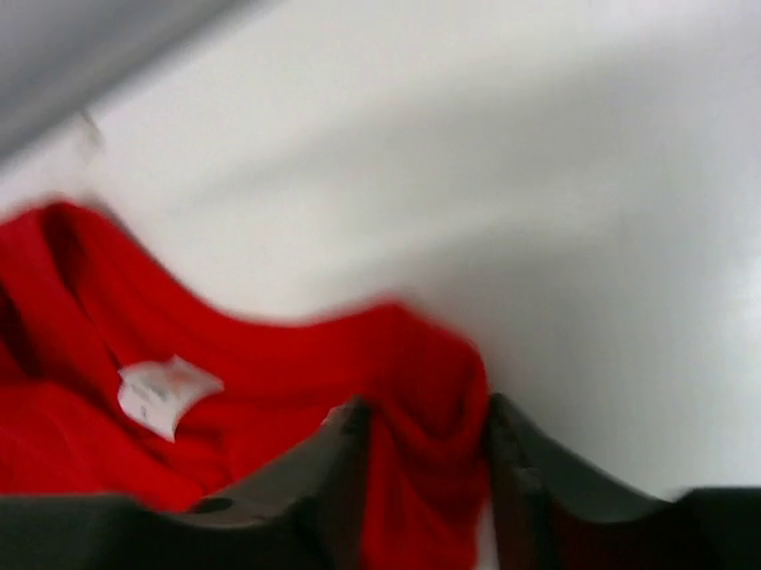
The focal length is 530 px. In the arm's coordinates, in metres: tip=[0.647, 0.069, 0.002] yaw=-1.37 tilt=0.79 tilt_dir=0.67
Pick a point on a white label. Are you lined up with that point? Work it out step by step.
White label: pixel (157, 392)
Where the gripper would land if lowered vertically: (427, 404)
Error right in the picture ~ -0.096 m
Error up in the picture ~ -0.004 m
Picture right, in the arm's axes = (cos(yaw), sin(yaw)) = (cos(-1.37), sin(-1.37)) = (0.199, -0.980)
Picture up, in the arm's axes = (-sin(yaw), cos(yaw)) = (0.980, 0.199)
Move = error right * picture right + error up * picture up = -0.096 * (0.199, -0.980) + (-0.004) * (0.980, 0.199) = (-0.023, 0.093) m
Goal = tip + move = (0.647, 0.069) + (-0.023, 0.093) = (0.624, 0.162) m
Length of the move = sqrt((-0.023)**2 + 0.093**2) = 0.096 m
Lined up (within 0.02 m)? 0.096 >= 0.02, so no
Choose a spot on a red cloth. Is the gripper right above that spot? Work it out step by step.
Red cloth: pixel (93, 309)
Where the gripper would land if lowered vertically: (427, 404)
Error right in the picture ~ -0.134 m
Error up in the picture ~ 0.022 m
Picture right, in the arm's axes = (cos(yaw), sin(yaw)) = (cos(-1.37), sin(-1.37)) = (0.199, -0.980)
Picture up, in the arm's axes = (-sin(yaw), cos(yaw)) = (0.980, 0.199)
Move = error right * picture right + error up * picture up = -0.134 * (0.199, -0.980) + 0.022 * (0.980, 0.199) = (-0.005, 0.136) m
Goal = tip + move = (0.647, 0.069) + (-0.005, 0.136) = (0.642, 0.205) m
Length of the move = sqrt((-0.005)**2 + 0.136**2) = 0.136 m
Lined up (within 0.02 m)? 0.136 >= 0.02, so no
